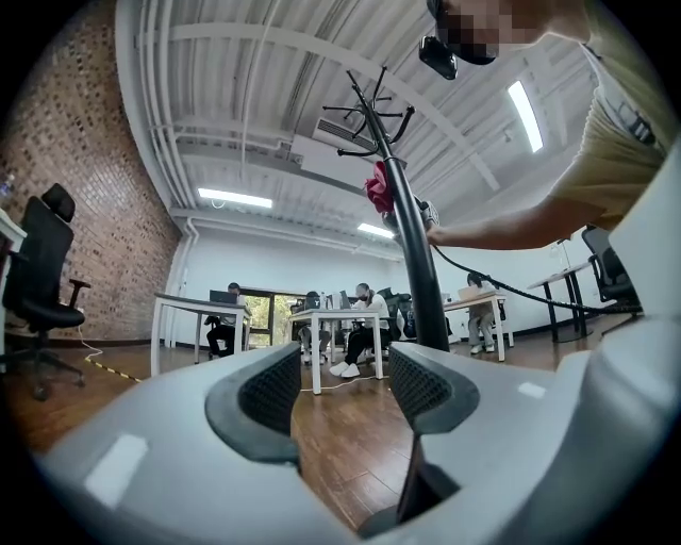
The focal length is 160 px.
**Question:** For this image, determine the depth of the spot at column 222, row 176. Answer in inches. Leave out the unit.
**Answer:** 87.2

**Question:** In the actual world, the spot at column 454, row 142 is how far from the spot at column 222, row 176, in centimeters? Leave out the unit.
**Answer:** 370.6

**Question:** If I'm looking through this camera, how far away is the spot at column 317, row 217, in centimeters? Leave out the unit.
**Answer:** 364.2

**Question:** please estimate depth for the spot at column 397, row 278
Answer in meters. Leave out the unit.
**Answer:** 4.629

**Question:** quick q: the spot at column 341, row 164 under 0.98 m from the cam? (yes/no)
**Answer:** No

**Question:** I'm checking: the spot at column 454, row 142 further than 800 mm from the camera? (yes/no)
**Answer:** Yes

